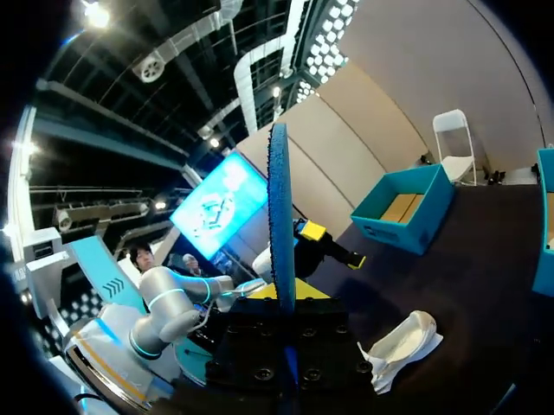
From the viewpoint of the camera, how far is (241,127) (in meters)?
5.614

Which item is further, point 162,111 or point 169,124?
point 169,124

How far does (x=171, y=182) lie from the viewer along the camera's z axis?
4.842 m

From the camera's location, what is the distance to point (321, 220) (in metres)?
2.182

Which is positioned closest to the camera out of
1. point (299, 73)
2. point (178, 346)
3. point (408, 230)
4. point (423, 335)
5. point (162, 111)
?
point (423, 335)

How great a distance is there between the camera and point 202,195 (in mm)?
1763

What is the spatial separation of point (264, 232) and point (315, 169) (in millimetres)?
1029

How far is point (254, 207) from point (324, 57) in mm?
4658

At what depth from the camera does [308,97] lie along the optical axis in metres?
2.215

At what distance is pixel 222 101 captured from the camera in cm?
422.9

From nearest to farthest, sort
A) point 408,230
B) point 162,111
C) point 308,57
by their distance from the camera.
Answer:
1. point 408,230
2. point 162,111
3. point 308,57

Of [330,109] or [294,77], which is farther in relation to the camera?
[294,77]

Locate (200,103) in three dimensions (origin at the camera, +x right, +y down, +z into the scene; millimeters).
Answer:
(-2359, -2901, 3775)

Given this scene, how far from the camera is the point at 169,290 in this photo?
1.202 ft

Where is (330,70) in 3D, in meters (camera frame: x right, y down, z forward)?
(1.116, -3.901, 3.784)

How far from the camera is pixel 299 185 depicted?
2150 millimetres

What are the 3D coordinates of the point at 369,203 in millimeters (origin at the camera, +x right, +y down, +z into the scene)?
(376, -43, 803)

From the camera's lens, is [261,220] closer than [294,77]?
Yes

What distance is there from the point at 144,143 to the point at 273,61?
13.429 ft

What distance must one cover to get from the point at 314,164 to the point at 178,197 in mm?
4749

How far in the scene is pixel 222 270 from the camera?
2.188 metres

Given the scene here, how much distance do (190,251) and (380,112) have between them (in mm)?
3268

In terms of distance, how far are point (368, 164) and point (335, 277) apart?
2153mm
